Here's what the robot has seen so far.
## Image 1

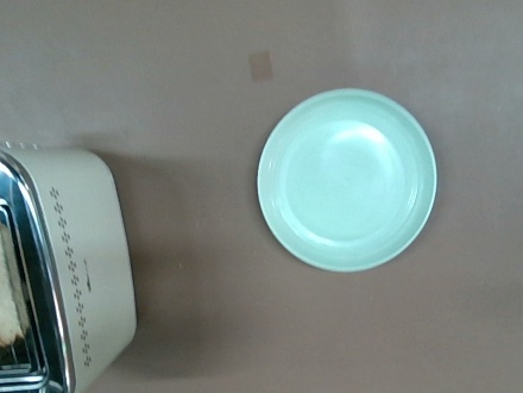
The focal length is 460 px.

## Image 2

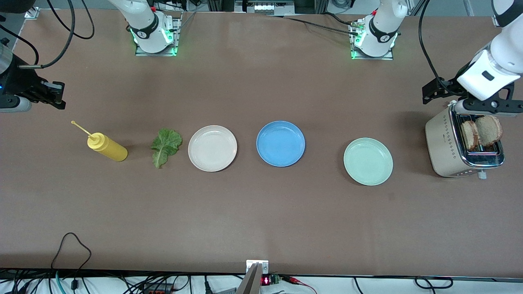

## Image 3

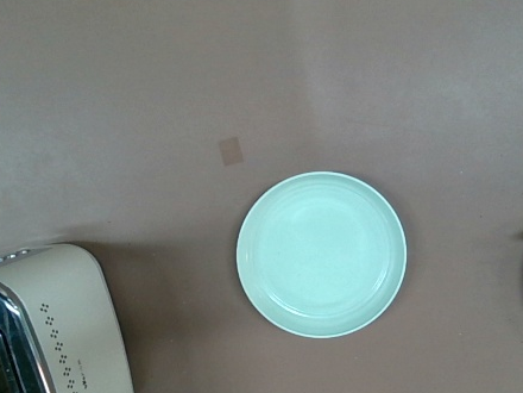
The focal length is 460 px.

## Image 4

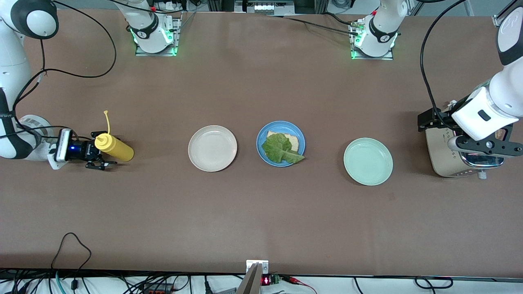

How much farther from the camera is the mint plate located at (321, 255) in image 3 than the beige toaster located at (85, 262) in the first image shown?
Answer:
12.1 centimetres
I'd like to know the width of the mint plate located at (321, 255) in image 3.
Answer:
about 20.1 centimetres
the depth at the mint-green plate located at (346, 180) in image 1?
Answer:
about 53.0 centimetres
